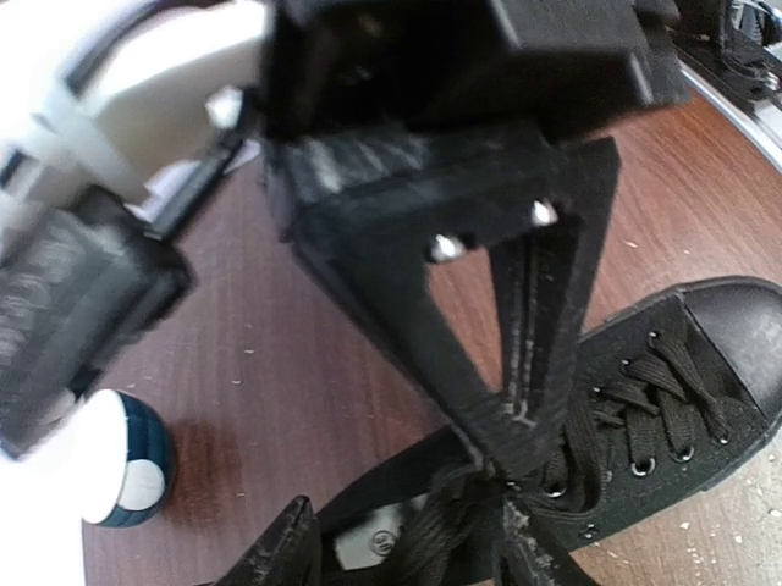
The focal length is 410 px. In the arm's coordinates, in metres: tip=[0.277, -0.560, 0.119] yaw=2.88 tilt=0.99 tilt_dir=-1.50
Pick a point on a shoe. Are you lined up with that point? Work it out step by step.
Shoe: pixel (733, 354)
Going straight down, the gripper lands at: (456, 514)
Offset right in the image: about 0.109 m
Offset up in the image: about 0.045 m
Image right, in the arm's axes = (cos(yaw), sin(yaw)) = (cos(2.88), sin(2.88)) = (-0.966, 0.259)
Image up, in the arm's axes = (-sin(yaw), cos(yaw)) = (-0.259, -0.966)
Move = offset right * image right + offset up * image up = 0.109 * (-0.966, 0.259) + 0.045 * (-0.259, -0.966) = (-0.117, -0.015) m
Goal = tip + move = (0.277, -0.560) + (-0.117, -0.015) = (0.160, -0.575) m
Distance to move = sqrt((-0.117)^2 + (-0.015)^2) = 0.118 m
Lined up (within 0.02 m)? 0.118 >= 0.02, so no
